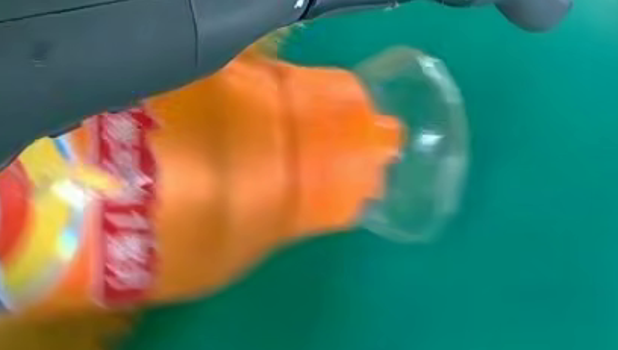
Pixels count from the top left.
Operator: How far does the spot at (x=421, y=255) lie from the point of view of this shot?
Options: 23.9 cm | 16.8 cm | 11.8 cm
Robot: 23.9 cm
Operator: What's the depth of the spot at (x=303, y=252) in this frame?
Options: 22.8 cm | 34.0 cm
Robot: 22.8 cm
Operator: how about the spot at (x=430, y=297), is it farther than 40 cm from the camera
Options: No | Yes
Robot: No
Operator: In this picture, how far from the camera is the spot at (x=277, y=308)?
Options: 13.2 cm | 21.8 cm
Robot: 21.8 cm
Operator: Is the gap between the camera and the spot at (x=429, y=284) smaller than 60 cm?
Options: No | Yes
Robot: Yes
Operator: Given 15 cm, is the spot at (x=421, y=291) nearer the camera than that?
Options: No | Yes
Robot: No
